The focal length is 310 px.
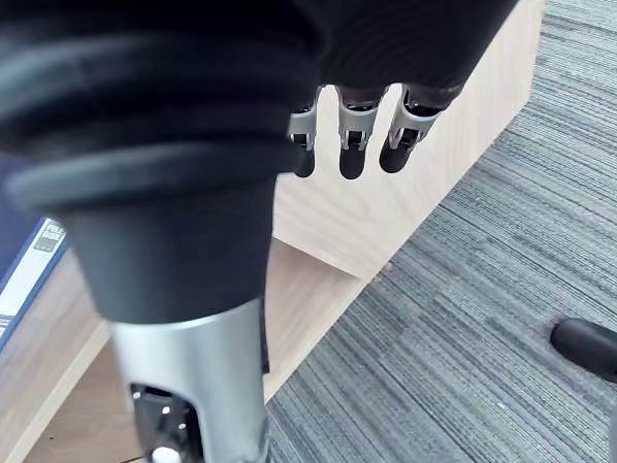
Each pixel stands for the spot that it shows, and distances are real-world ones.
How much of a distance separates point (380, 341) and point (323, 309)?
0.422ft

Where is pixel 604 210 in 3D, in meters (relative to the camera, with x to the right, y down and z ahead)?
(0.484, -0.034, 0.508)

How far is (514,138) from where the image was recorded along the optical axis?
60.8cm

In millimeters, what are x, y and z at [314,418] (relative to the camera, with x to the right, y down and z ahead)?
(11, 389, 628)

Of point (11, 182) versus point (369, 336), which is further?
point (369, 336)

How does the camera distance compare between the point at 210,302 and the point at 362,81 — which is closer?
the point at 210,302

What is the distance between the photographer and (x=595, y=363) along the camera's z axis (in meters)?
0.447

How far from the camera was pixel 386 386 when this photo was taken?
58.3 cm

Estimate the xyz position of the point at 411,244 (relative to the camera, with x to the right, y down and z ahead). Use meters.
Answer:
(0.211, 0.028, 0.642)

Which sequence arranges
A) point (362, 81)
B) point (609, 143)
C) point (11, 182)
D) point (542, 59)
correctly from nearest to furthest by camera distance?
1. point (11, 182)
2. point (362, 81)
3. point (609, 143)
4. point (542, 59)

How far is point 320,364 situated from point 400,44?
67.3 centimetres

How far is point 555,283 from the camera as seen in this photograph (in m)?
0.511

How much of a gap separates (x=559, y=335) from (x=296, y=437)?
522 millimetres

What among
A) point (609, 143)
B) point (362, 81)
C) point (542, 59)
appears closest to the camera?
point (362, 81)

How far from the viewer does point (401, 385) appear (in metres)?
0.572

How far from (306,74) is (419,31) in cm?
2.8

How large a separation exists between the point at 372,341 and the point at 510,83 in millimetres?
512

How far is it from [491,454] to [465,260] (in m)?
0.321

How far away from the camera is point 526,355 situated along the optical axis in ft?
1.643

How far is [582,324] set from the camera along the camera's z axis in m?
0.476

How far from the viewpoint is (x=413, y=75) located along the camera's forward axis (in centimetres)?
8.1

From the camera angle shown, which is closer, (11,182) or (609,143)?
(11,182)

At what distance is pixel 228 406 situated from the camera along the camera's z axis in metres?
0.056
